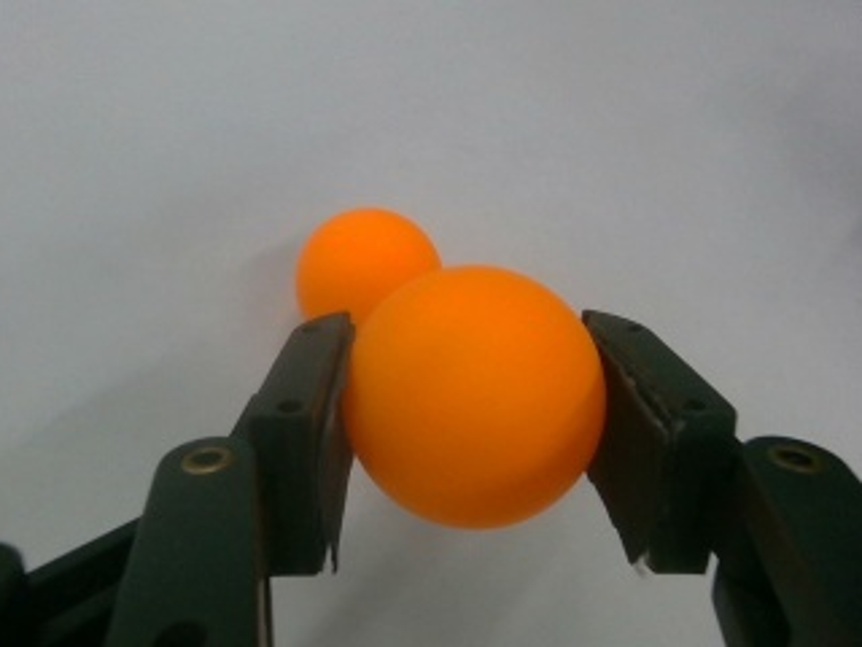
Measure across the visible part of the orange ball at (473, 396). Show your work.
Actual size ≈ 3.7 cm
Edge pixels: (346, 396), (604, 396)
Size in pixels = 604 - 346 = 258 px
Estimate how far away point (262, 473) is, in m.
0.072
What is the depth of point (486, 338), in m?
0.073
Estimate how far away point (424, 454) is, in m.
0.078
